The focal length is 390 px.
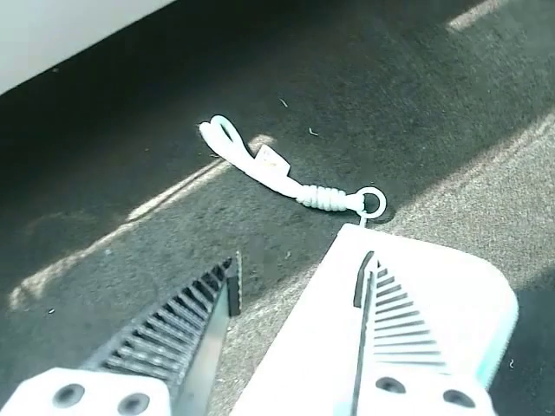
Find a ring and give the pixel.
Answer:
(370, 204)

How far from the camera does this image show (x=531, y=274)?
0.885 feet

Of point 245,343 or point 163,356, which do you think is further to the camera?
point 245,343

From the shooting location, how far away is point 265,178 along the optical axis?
0.311m

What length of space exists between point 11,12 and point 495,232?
39.0cm

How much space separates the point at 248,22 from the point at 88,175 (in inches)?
7.64

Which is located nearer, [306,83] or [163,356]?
[163,356]

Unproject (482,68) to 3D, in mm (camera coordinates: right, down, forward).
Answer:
(164, -113, 316)

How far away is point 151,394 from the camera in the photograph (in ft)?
0.233

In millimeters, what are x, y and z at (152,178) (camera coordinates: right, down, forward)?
(-104, -25, 322)

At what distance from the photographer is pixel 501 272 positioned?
272 mm

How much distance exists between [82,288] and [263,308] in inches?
5.54

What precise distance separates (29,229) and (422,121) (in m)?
0.328

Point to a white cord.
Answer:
(276,177)

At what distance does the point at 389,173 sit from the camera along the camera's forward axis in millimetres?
300

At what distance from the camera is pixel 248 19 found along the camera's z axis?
357 millimetres

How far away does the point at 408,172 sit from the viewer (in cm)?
29.9

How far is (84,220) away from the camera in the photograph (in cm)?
31.7
